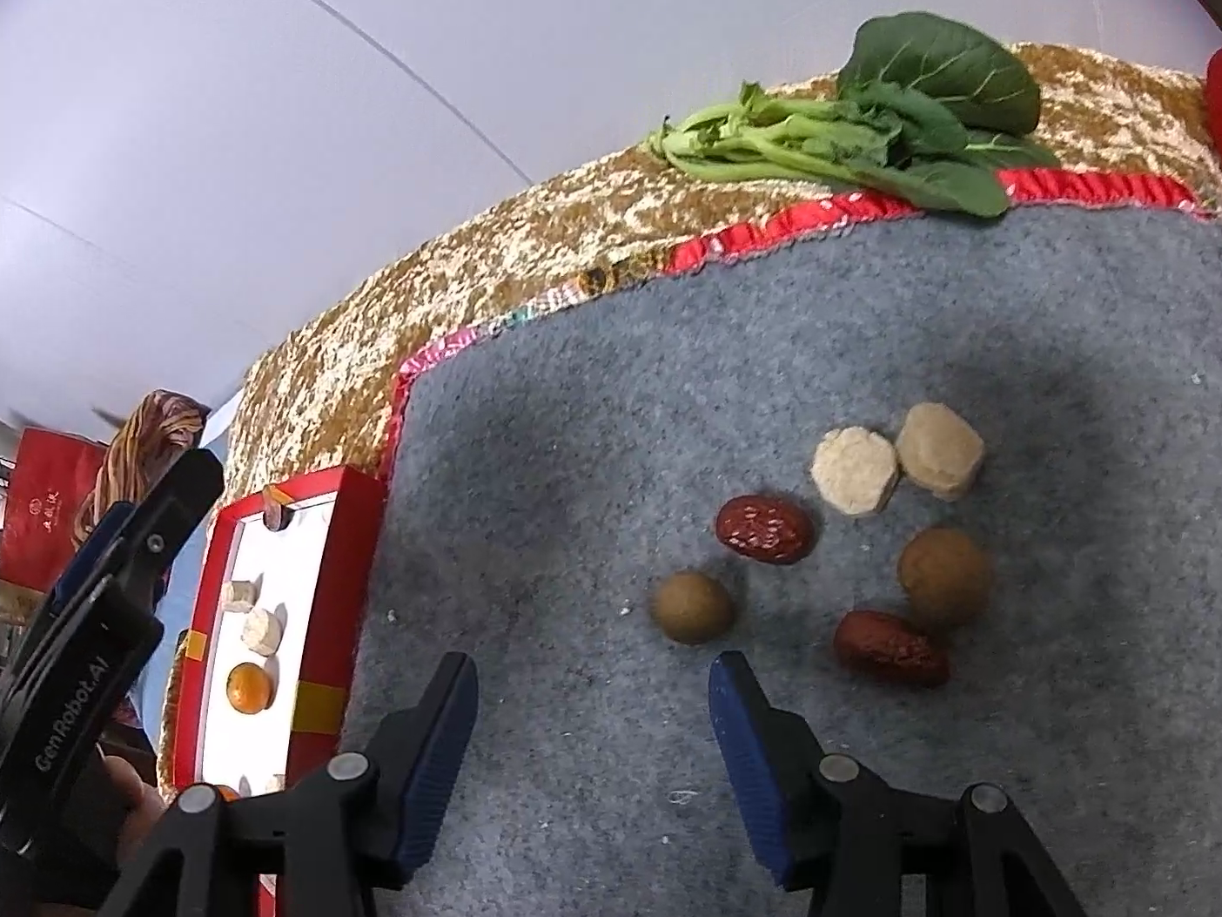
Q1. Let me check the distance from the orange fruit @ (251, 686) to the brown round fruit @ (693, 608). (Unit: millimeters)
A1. 280

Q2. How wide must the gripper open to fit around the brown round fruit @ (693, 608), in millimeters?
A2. 22

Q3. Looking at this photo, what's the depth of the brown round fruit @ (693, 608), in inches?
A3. 5.7

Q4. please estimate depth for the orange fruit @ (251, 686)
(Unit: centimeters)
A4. 27.3

